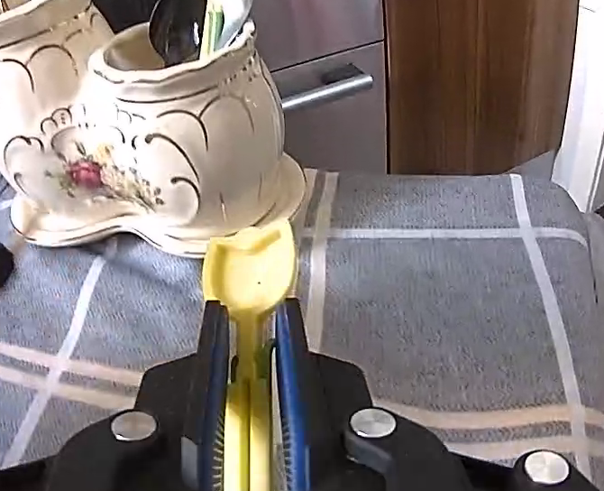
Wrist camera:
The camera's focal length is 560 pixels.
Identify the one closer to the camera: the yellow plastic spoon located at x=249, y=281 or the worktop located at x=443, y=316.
The yellow plastic spoon.

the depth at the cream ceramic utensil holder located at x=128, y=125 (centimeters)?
23.8 cm.

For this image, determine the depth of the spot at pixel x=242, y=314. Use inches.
5.1 in.

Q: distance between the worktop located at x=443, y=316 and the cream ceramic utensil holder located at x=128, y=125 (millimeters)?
172 mm.

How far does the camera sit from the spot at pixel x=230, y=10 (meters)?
0.251 m.

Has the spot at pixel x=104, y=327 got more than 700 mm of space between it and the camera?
No.

